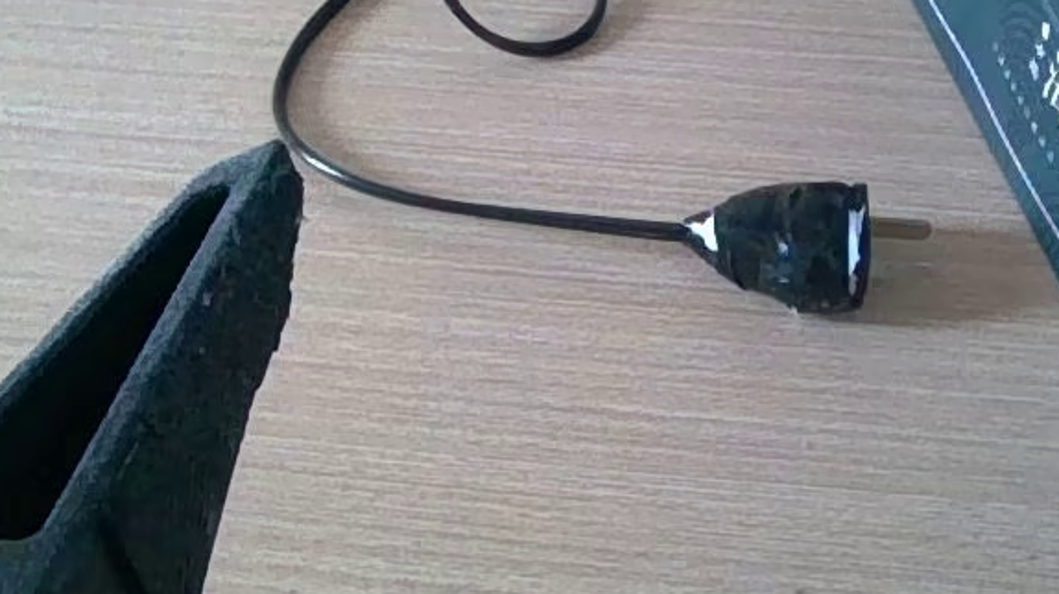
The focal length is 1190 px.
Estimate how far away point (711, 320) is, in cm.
29.0
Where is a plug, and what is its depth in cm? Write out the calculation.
Position in the image: (783, 235)
Endpoints: (807, 183), (807, 312)
Size in pixels = 312 - 183 = 129 px
True size ≈ 3.1 cm
Distance from the camera = focal length · true size / size in pixels = 1190 · 3.1 / 129 = 28.6 cm
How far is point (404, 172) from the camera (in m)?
0.325
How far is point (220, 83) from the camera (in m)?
0.350
